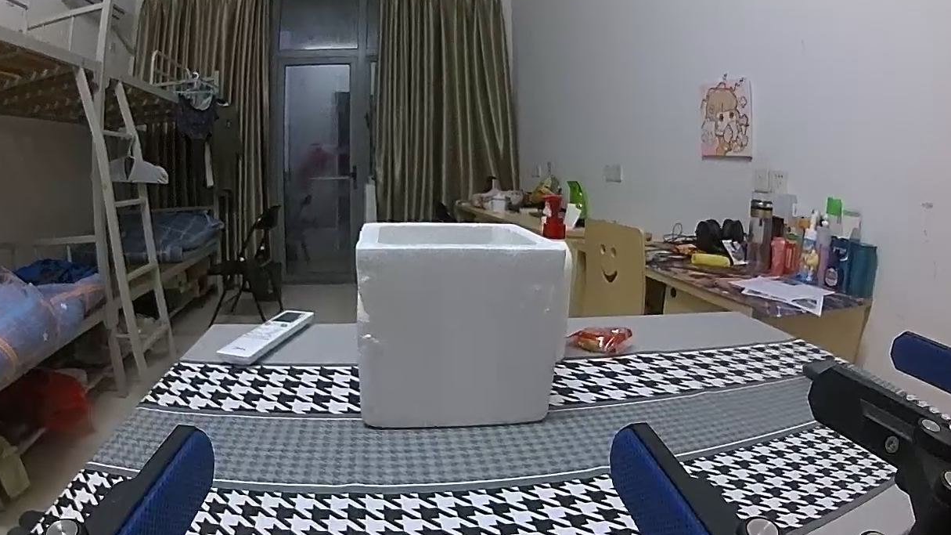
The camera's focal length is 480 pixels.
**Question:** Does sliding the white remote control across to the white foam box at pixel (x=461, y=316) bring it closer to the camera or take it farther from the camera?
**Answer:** closer

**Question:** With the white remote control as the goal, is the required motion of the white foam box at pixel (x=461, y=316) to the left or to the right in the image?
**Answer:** left

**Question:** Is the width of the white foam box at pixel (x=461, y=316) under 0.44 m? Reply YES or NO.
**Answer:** YES

